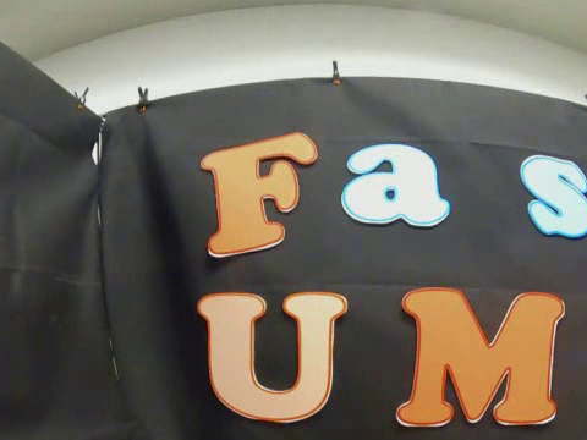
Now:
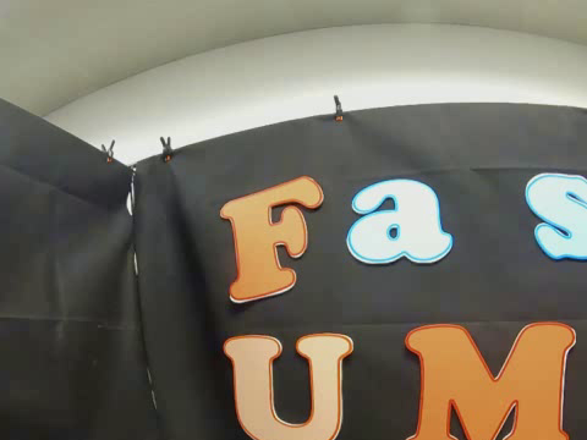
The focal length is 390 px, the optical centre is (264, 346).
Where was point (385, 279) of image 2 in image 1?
[380, 240]
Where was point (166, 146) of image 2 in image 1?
[143, 96]
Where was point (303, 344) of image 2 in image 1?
[292, 302]
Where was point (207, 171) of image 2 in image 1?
[187, 123]
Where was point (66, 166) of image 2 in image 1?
[38, 107]
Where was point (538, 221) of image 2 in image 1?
[532, 198]
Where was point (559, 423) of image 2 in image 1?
[548, 392]
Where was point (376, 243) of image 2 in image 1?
[371, 203]
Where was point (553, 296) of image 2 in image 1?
[544, 269]
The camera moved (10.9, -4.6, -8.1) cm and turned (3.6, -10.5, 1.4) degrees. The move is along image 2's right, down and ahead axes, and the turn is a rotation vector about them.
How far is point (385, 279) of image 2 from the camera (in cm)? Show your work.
Match in image 1: (380, 240)
Lens distortion: too large to triangulate
Depth by eye: about 78.8 cm
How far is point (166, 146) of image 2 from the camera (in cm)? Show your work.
Match in image 1: (143, 96)
Lens distortion: too large to triangulate
Depth by eye: about 110.6 cm
